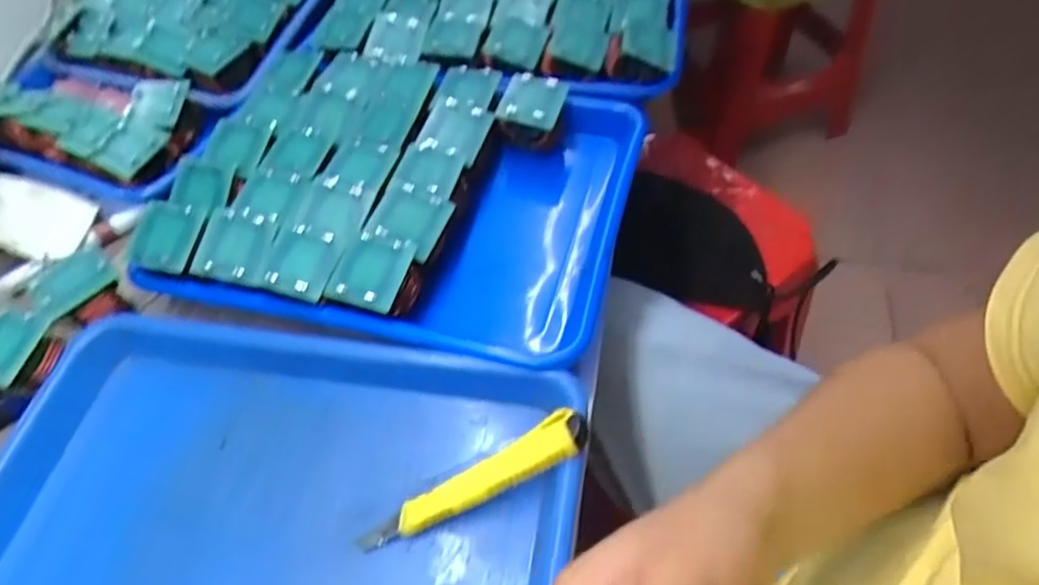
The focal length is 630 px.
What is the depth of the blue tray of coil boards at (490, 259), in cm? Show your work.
Edges: (131, 262), (582, 350)
Physical size across the line of sight ≈ 34.1 cm
Size in pixels = √((582 - 131)² + (350 - 262)²) = 460 px
Distance from the camera = focal length · physical size / size in pixels = 630 · 34.1 / 460 = 46.7 cm
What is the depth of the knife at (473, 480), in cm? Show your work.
Edges: (363, 551), (583, 418)
Physical size across the line of sight ≈ 13.7 cm
Size in pixels = √((583 - 363)² + (551 - 418)²) = 257 px
Distance from the camera = focal length · physical size / size in pixels = 630 · 13.7 / 257 = 33.6 cm
